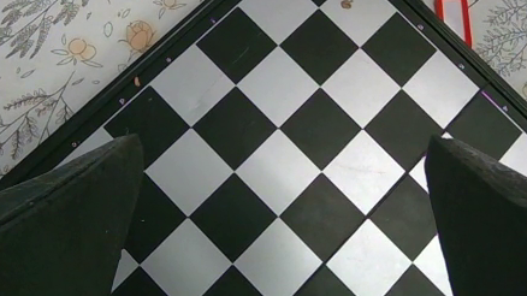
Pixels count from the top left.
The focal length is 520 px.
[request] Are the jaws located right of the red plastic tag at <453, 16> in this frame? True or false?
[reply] False.
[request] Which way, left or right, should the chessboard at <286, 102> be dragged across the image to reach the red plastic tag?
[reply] Right.
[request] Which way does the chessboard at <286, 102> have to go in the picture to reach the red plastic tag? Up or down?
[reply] Up.
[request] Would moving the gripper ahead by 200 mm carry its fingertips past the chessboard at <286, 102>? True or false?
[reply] True.
